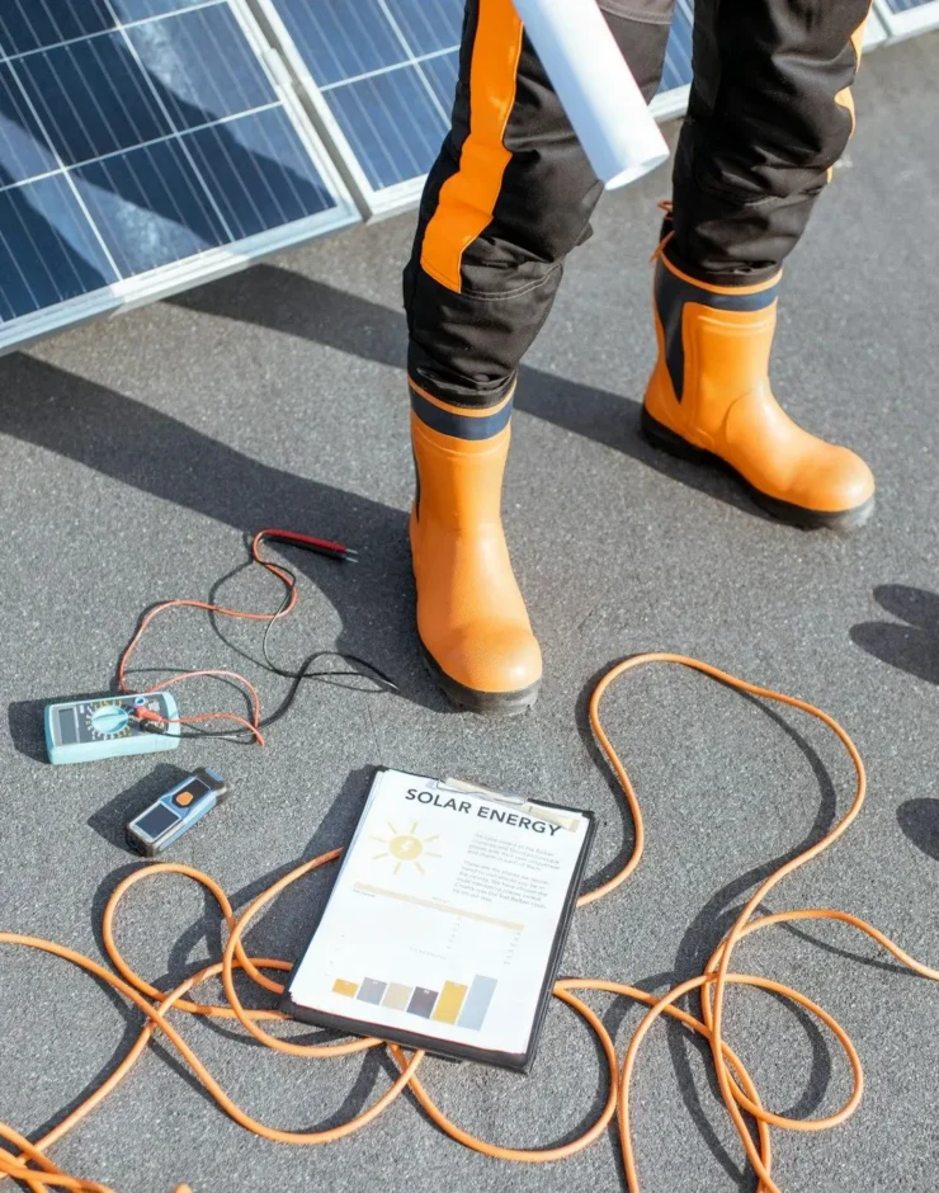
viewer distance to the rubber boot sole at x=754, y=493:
2.08 m
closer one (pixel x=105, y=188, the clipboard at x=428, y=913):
The clipboard at x=428, y=913
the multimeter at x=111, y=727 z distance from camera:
1.81 m
